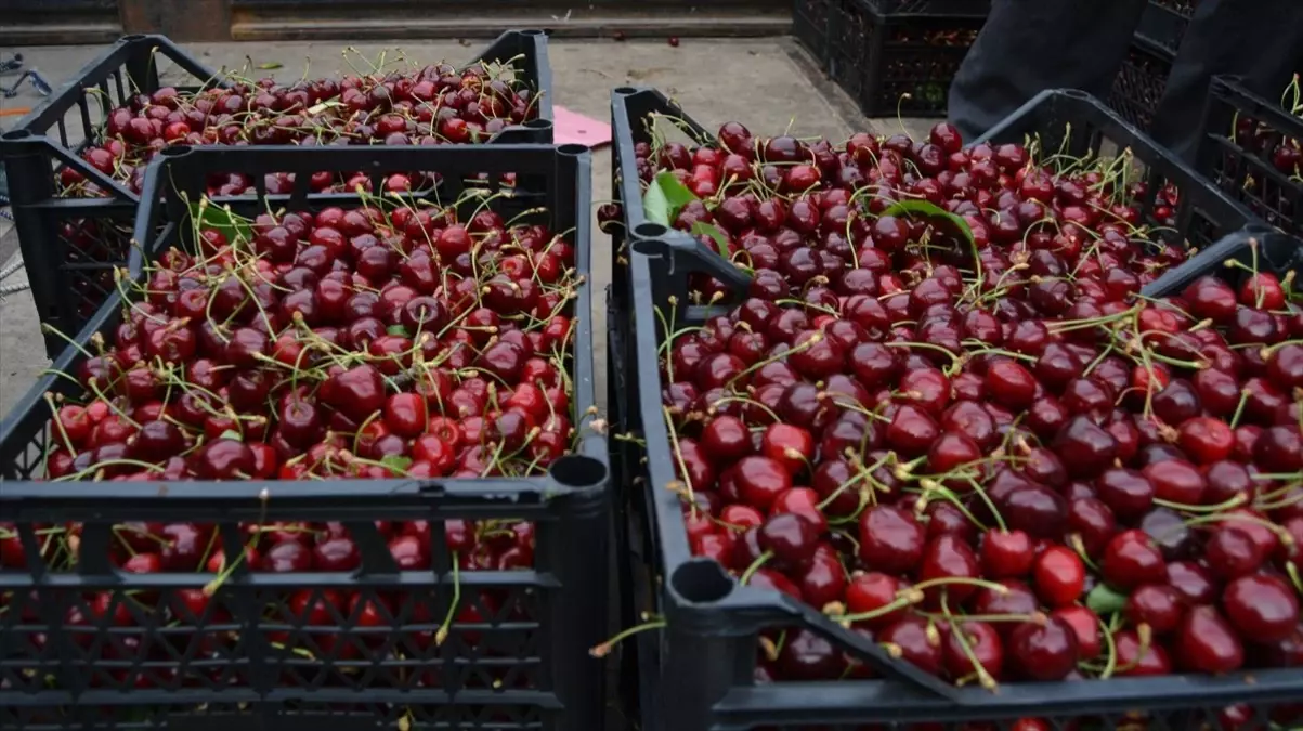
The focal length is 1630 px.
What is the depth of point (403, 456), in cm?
72.7
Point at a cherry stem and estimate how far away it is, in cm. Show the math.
Position in the image: (680, 459)
Opposite edges: (665, 407), (696, 517)
Size in pixels = √((696 − 665)² + (517 − 407)²) = 114 px
True size ≈ 4.9 cm
Distance = focal length × true size ÷ size in pixels = 1630 × 4.9 ÷ 114 = 70.1 cm
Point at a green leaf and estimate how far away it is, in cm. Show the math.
Position in the image: (930, 212)
Opposite edges: (893, 204), (973, 230)
Size in pixels = √((973 − 893)² + (230 − 204)²) = 84 px
True size ≈ 4.6 cm
Distance = focal length × true size ÷ size in pixels = 1630 × 4.6 ÷ 84 = 89.3 cm
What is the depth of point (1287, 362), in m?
0.758
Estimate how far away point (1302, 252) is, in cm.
84.7
